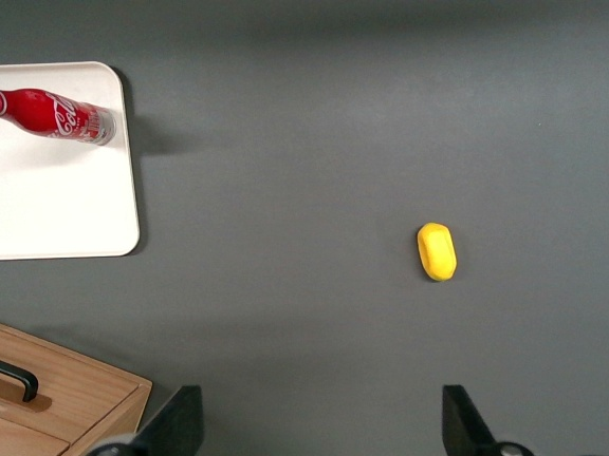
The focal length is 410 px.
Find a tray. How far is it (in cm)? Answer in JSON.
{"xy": [63, 202], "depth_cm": 58.5}
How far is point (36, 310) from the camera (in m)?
0.614
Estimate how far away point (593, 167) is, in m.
0.571
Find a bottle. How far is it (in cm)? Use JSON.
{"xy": [53, 115], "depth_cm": 45.5}
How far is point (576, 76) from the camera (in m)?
0.551
